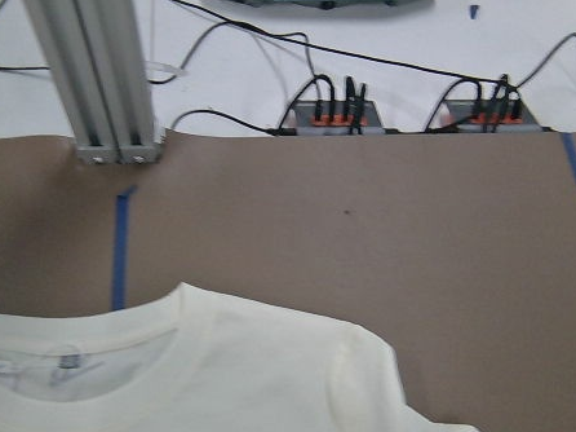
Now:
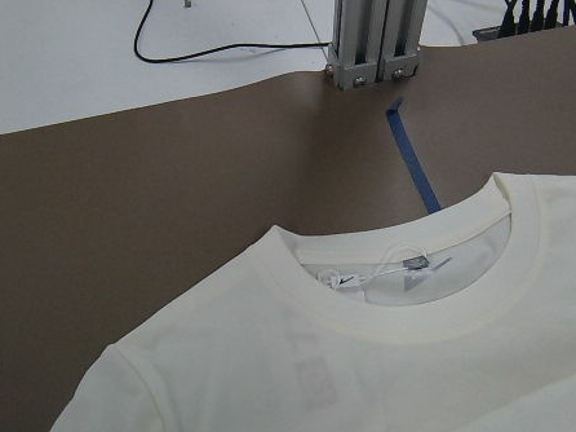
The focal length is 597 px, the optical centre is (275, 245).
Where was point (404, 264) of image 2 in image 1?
[60, 359]
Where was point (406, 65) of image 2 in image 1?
[145, 153]
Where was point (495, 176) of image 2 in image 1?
[181, 286]
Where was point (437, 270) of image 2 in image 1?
[85, 372]
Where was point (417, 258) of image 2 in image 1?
[73, 356]
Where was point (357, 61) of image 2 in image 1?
[92, 143]
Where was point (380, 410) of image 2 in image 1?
out of view
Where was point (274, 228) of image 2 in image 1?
out of view
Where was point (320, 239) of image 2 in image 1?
out of view
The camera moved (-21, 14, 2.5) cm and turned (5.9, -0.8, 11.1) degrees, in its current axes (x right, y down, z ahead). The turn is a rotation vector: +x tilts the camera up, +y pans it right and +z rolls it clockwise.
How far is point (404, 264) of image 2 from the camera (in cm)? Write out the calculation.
In image 1: (60, 359)
Lens distortion: small
Corrected for the turn = (60, 359) rotated by (-5.9, 0.8, -11.1) degrees = (96, 463)
Shift in x = 96 − 404 = -308 px
Pixels from centre = 96 − 275 = -179 px
Depth = (focal length × move right − pixels from centre × move ahead) ÷ shift = (597 × (-21) − (-179) × 2.5) ÷ (-308) = (-12537 − (-447.5)) ÷ (-308) = -12089.5 ÷ (-308) = 39.3 cm
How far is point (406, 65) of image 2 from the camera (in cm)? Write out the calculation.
In image 1: (145, 153)
Lens distortion: small
Corrected for the turn = (145, 153) rotated by (-5.9, 0.8, -11.1) degrees = (146, 241)
Shift in x = 146 − 406 = -260 px
Pixels from centre = 146 − 275 = -129 px
Depth = (focal length × move right − pixels from centre × move ahead) ÷ shift = (597 × (-21) − (-129) × 2.5) ÷ (-260) = (-12537 − (-322.5)) ÷ (-260) = -12214.5 ÷ (-260) = 47.0 cm
